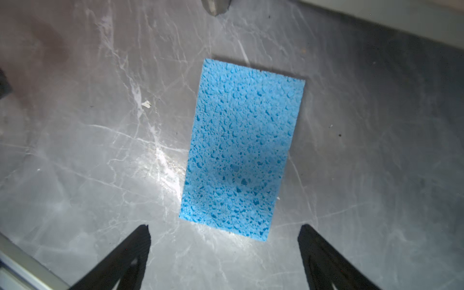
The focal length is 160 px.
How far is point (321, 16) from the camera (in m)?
0.12
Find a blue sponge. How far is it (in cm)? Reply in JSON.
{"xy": [249, 101], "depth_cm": 12.0}
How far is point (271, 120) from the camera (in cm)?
11.9
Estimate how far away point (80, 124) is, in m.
0.15
